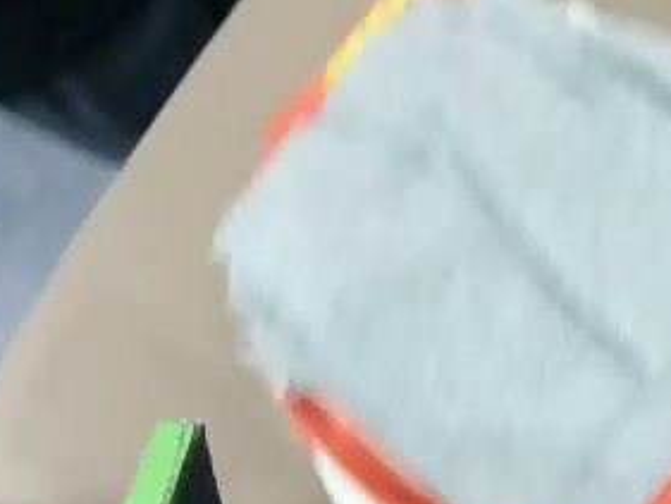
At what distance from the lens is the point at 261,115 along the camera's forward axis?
498 mm

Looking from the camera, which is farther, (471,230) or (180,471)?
(471,230)

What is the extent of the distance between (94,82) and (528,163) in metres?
0.474

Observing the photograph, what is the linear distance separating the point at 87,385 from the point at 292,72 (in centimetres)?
22.1

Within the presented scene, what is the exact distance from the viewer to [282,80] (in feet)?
1.635

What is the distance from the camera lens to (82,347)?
19.85 inches

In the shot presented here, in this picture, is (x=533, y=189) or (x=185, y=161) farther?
(x=185, y=161)

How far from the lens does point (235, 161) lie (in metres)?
0.497

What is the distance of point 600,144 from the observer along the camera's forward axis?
27.2cm

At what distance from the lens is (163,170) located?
1.673 feet

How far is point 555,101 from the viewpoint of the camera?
0.273 metres

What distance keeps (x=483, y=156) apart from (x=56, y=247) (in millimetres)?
1407

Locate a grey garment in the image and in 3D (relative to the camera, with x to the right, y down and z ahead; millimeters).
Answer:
(516,232), at (58, -6, 274)

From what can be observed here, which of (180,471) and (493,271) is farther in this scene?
(493,271)

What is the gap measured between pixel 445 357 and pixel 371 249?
44mm

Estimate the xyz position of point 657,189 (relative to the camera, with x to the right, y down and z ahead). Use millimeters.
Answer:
(106, -19, 271)

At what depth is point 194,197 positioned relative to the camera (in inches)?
19.69

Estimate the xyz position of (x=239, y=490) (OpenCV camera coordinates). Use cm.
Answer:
(-5.4, 13.1, 46.1)
